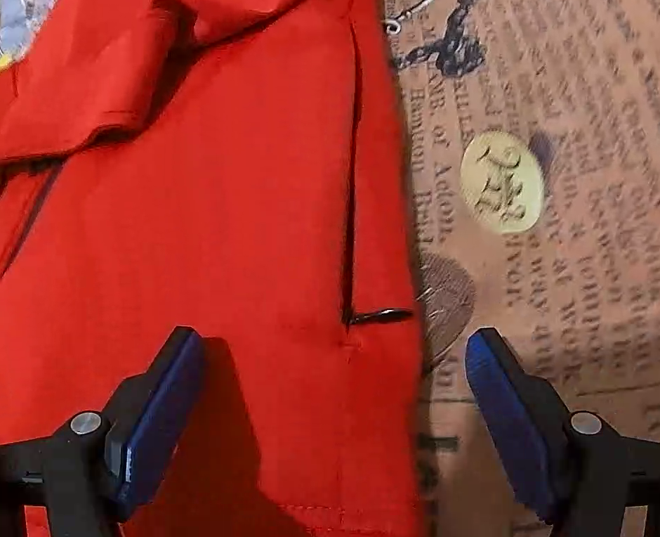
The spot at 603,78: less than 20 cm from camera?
yes

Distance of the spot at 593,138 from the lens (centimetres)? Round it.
13 cm

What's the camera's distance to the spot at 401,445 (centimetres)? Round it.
11 cm

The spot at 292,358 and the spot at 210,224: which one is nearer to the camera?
the spot at 292,358

